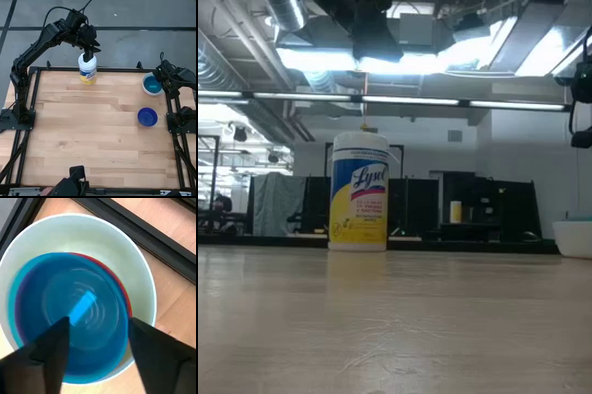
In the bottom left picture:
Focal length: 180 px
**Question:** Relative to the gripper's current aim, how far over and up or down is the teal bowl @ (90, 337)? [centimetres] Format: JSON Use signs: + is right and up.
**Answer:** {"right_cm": -0.4, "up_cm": -5.3}

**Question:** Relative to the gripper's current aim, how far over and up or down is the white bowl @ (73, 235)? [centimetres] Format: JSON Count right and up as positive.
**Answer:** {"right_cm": -2.3, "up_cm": 4.9}

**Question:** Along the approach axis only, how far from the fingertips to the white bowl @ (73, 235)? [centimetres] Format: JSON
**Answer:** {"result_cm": 11.5}

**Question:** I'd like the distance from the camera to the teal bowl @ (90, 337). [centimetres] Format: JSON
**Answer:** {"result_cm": 19.1}

